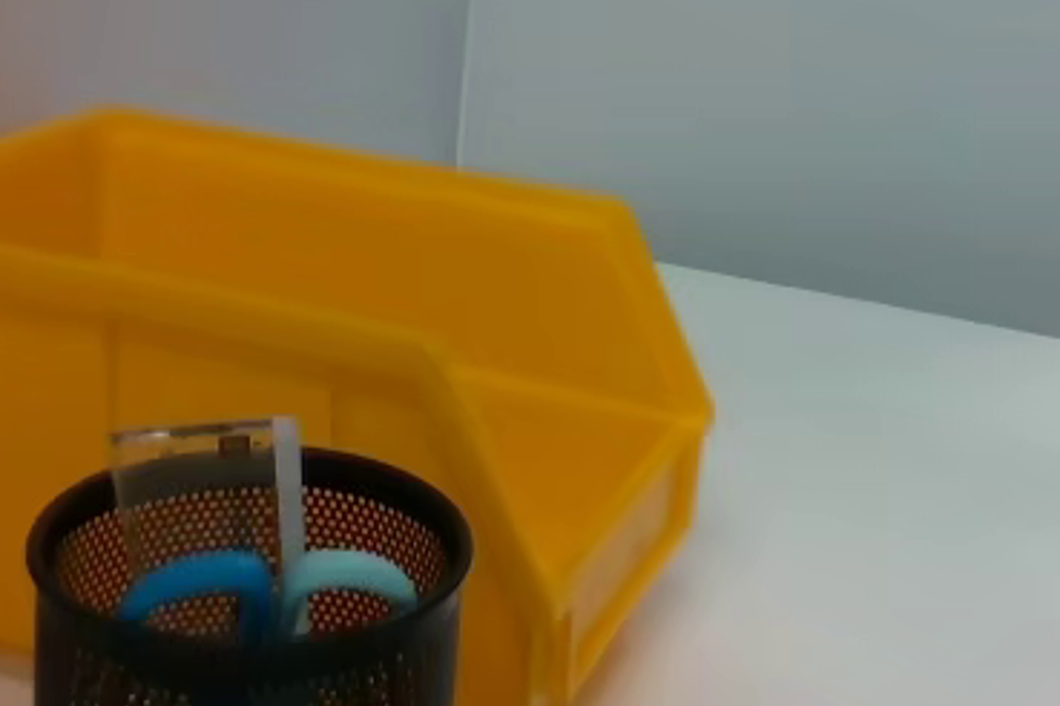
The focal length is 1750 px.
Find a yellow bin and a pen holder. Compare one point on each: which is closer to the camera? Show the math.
Yellow bin: pixel (265, 351), depth ~ 41.3 cm
Pen holder: pixel (248, 695), depth ~ 30.4 cm
Depths: 30.4 < 41.3
Closer to the camera: pen holder
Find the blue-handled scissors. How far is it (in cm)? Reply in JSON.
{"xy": [214, 572], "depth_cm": 30.5}
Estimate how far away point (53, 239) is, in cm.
55.0
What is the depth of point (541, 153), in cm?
91.8
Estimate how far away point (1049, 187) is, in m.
0.872
